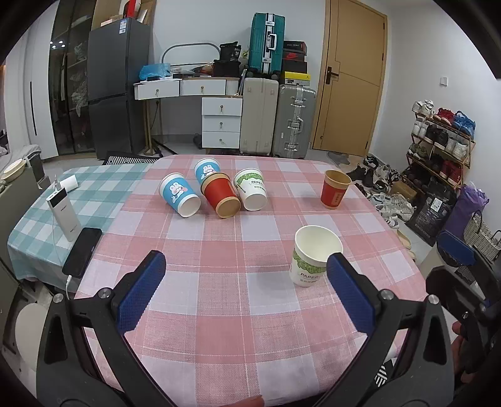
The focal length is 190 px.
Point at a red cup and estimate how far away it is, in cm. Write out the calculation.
Location: (216, 188)
Edge pixels: (210, 175), (231, 216)
Size in pixels = √((231 − 210)² + (216 − 175)²) = 46 px
True size ≈ 10.4 cm
Distance from the camera = focal length × true size ÷ size in pixels = 190 × 10.4 ÷ 46 = 43.0 cm
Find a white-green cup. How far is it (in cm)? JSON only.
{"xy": [315, 243], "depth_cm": 28.7}
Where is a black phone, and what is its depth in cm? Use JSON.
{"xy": [84, 246], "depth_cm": 36.6}
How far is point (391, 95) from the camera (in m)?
1.816
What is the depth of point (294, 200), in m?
0.492
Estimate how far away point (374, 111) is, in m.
2.074
